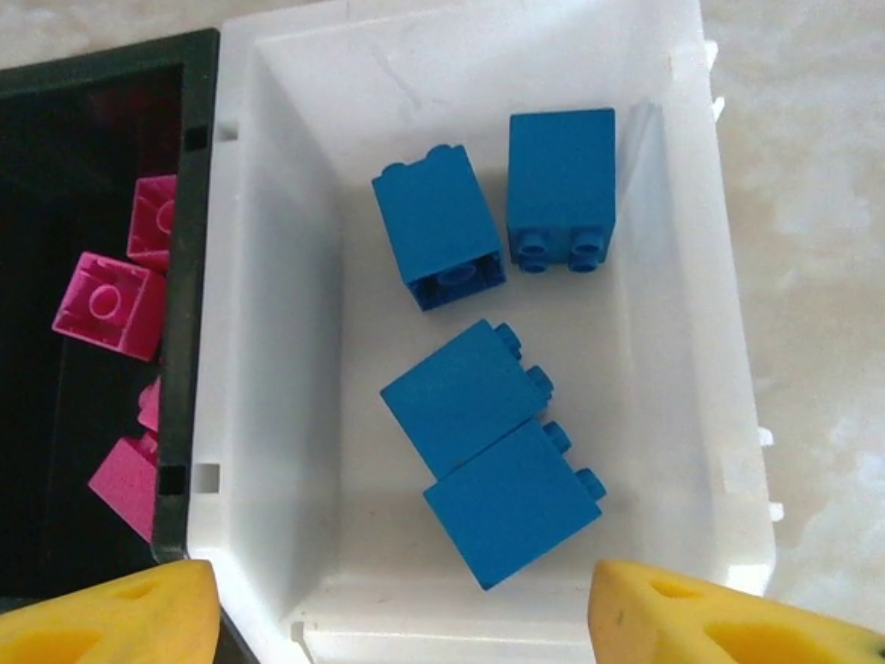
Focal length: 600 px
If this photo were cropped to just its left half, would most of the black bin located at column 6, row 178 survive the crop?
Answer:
yes
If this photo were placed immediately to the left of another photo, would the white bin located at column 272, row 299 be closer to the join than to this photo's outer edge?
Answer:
no
